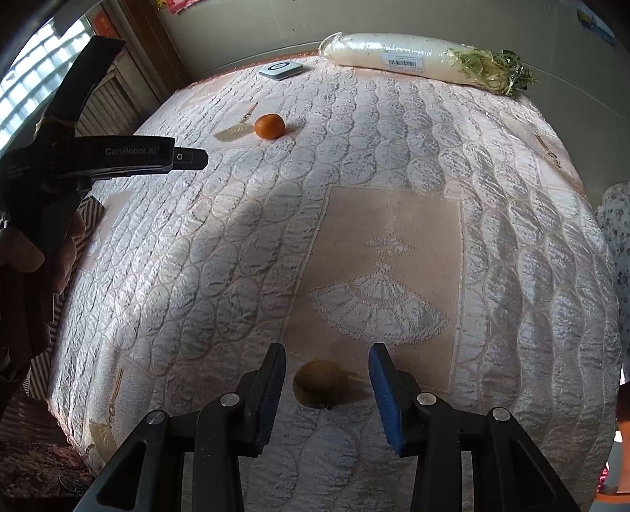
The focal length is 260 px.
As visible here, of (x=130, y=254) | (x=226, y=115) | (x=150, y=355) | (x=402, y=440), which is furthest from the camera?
(x=226, y=115)

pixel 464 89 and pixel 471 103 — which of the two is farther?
pixel 464 89

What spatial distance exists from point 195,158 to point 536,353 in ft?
0.934

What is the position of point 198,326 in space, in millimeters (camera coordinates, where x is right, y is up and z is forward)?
(-85, -48, 166)

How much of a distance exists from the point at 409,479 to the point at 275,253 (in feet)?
0.552

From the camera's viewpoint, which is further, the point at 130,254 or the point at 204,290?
the point at 130,254

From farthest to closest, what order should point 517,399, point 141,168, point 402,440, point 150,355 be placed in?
point 150,355 → point 141,168 → point 517,399 → point 402,440

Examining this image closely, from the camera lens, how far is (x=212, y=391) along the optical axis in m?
0.139

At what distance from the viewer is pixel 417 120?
234mm

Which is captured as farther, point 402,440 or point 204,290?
point 204,290

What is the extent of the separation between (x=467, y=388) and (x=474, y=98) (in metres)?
0.347

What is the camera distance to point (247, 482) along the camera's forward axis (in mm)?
103

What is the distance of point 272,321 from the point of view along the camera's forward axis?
15.5cm

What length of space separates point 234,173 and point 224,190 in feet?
0.084

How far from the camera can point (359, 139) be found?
0.230m

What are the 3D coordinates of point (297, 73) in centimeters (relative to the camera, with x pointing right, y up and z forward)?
(-3.4, 33.3, 37.6)

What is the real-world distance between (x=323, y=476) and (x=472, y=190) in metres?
0.224

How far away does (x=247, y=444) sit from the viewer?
0.190 feet

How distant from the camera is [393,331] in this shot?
5.28 inches

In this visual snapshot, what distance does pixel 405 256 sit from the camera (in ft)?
0.513

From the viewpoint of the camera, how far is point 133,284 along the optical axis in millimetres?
206

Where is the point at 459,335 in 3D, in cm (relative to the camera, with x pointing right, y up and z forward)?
(8.2, -4.3, 12.3)

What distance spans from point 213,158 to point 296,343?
24.2cm
